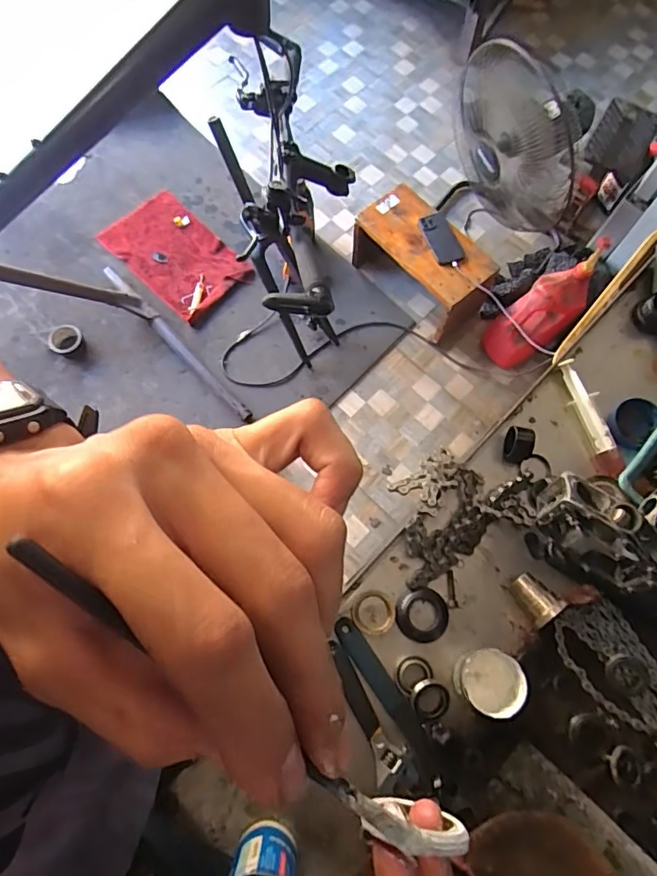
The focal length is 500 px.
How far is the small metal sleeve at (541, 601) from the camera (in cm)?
47.5
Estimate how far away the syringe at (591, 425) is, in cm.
54.7
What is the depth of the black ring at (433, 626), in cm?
48.9
